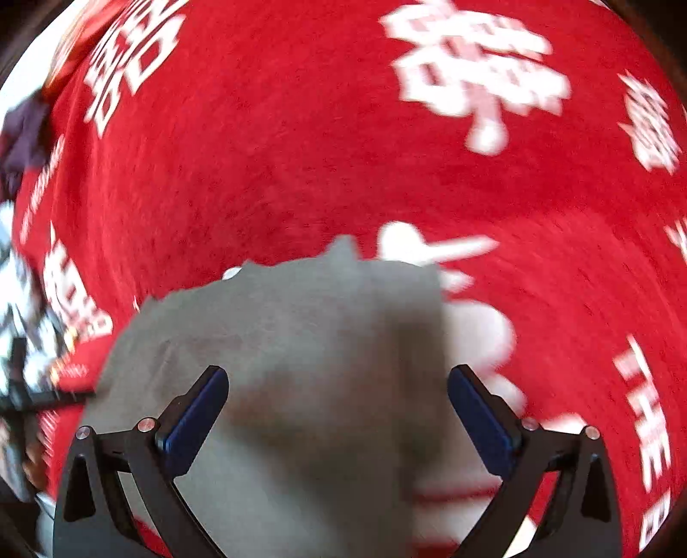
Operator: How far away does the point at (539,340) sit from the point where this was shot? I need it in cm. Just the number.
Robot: 14.2
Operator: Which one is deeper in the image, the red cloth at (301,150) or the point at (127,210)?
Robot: point at (127,210)
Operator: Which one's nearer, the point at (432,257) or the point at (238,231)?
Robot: point at (432,257)
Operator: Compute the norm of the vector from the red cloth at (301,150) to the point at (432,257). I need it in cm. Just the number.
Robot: 16.4
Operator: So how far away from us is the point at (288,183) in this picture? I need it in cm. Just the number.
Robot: 24.9
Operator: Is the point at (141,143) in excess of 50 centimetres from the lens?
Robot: no
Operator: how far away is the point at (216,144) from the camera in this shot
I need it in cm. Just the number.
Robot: 22.9
